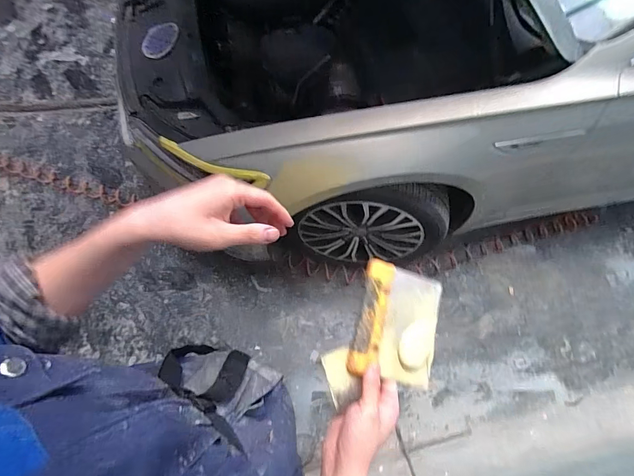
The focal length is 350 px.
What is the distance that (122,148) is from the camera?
2.034m

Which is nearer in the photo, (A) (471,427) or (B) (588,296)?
(A) (471,427)

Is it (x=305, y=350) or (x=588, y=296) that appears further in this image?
(x=588, y=296)

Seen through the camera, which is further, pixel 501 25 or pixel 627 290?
pixel 627 290

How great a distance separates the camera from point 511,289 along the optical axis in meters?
1.718

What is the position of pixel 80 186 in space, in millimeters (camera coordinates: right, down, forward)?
(-1340, -293, 1951)

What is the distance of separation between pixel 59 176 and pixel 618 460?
287.7 centimetres

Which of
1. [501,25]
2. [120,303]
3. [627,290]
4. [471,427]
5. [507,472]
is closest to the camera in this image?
[501,25]

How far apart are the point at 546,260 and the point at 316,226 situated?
1301 mm

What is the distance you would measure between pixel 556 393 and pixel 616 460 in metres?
0.355

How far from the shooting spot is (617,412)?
1517 mm

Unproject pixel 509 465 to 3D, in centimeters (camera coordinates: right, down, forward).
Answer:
(71.9, 84.7, 129.3)

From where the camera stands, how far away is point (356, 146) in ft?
3.094

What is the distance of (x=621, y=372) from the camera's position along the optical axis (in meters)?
1.594

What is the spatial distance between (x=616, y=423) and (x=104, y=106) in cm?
322.2

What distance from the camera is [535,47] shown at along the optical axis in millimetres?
1020

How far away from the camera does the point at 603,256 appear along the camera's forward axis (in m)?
1.897

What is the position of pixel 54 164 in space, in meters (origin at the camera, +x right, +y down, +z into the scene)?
(-1.567, -0.436, 2.059)

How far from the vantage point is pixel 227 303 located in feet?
5.334

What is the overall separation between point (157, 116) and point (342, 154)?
0.610 meters

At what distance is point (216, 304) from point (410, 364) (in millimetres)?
1304

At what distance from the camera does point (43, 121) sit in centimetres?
227.1

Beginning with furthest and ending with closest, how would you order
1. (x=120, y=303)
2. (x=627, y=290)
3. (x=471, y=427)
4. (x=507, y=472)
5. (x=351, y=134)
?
(x=627, y=290) > (x=120, y=303) > (x=471, y=427) > (x=507, y=472) > (x=351, y=134)
